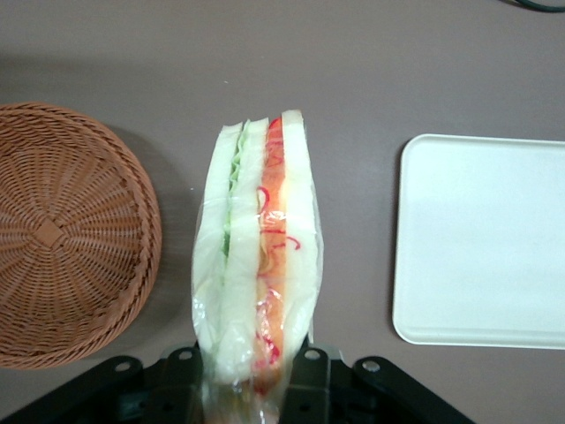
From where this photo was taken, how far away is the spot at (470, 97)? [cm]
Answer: The spot at (470, 97) sits about 43.9 centimetres away.
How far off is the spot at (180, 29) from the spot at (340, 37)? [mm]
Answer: I'd say 202 millimetres.
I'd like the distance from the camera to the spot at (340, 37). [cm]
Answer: I'd say 43.4 centimetres.
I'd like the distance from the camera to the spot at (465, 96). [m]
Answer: 0.439 metres.
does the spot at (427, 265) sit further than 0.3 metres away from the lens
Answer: Yes.
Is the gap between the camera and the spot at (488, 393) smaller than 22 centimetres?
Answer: No.
